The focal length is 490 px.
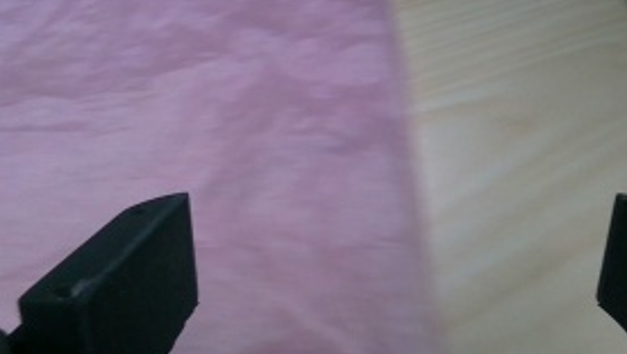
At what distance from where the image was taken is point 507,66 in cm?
19.7

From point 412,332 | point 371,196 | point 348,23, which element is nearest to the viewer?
point 412,332

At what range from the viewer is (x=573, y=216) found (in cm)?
15.4

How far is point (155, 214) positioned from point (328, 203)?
0.252 feet

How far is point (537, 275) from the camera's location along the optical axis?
0.14 metres

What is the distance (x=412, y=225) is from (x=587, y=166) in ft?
0.23

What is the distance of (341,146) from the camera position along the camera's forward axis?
0.17 meters

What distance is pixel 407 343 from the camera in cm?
13.1

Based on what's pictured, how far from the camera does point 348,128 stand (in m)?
0.18

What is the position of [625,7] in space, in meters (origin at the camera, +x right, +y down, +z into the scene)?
(0.149, -0.081, 0.222)

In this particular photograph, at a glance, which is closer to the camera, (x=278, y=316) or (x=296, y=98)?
(x=278, y=316)

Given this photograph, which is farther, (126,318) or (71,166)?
(71,166)

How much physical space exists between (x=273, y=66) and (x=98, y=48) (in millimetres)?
72

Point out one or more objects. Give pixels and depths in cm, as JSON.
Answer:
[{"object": "pink bag", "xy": [132, 103], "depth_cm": 18.5}]

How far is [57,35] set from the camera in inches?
8.36

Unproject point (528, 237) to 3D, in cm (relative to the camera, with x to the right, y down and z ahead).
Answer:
(6.8, 1.9, 15.0)

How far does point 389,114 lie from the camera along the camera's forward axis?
18.2 centimetres

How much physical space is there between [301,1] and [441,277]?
14.5cm
